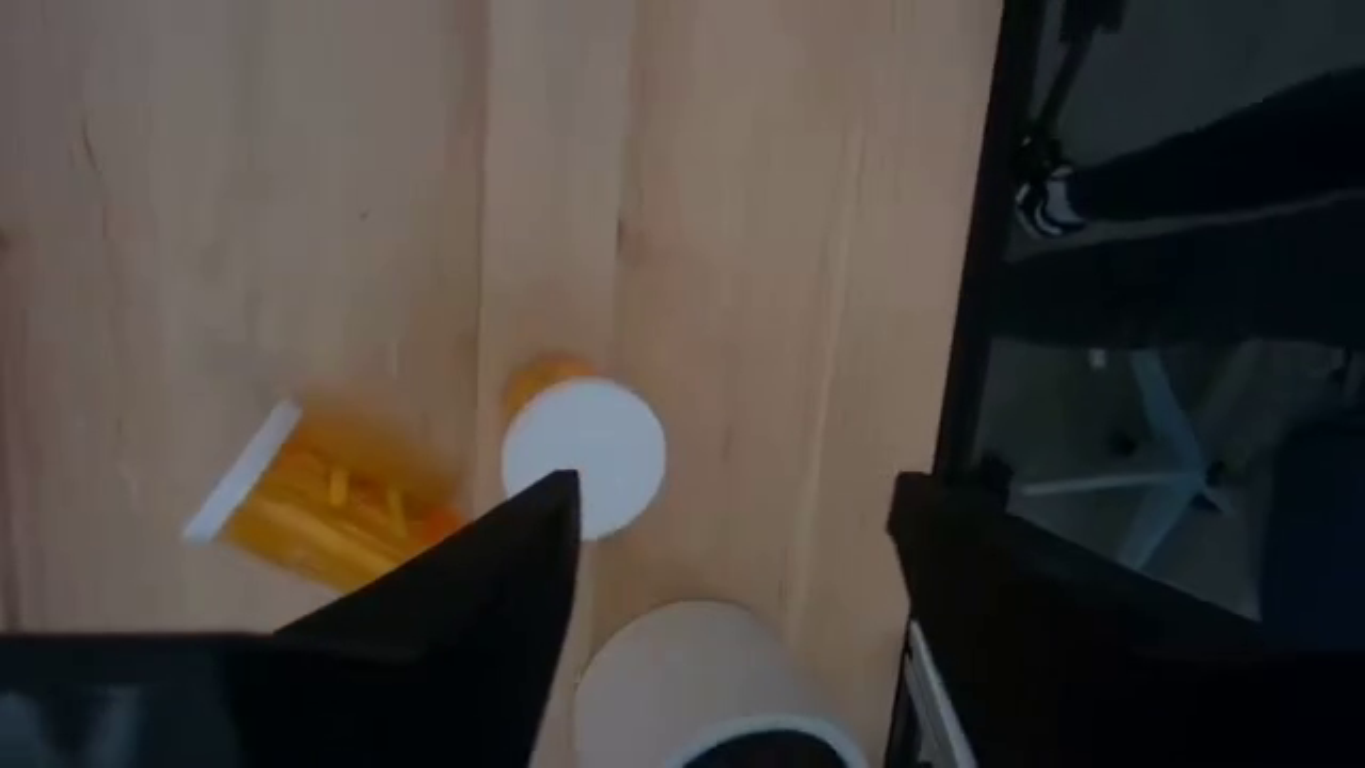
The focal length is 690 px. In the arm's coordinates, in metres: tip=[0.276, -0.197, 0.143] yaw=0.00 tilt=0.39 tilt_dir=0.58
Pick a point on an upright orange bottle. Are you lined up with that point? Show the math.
Upright orange bottle: at (581, 449)
Going straight down, the gripper lands at: (625, 420)
Offset right in the picture ~ -0.012 m
Offset up in the picture ~ -0.007 m
Picture right, in the arm's axes = (cos(yaw), sin(yaw)) = (cos(0.00), sin(0.00)) = (1.000, 0.000)
Picture up, in the arm's axes = (-sin(yaw), cos(yaw)) = (0.000, 1.000)
Move = offset right * picture right + offset up * picture up = -0.012 * (1.000, 0.000) + (-0.007) * (0.000, 1.000) = (-0.012, -0.007) m
Goal = tip + move = (0.276, -0.197) + (-0.012, -0.007) = (0.264, -0.204) m
Length of the move = sqrt((-0.012)**2 + (-0.007)**2) = 0.014 m
Lined up (within 0.02 m)? 0.014 < 0.02, so yes
